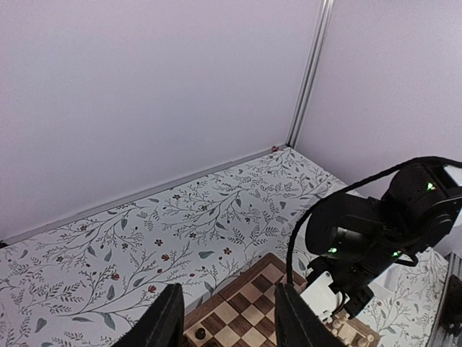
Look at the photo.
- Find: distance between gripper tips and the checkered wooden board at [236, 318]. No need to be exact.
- Around 31 cm.
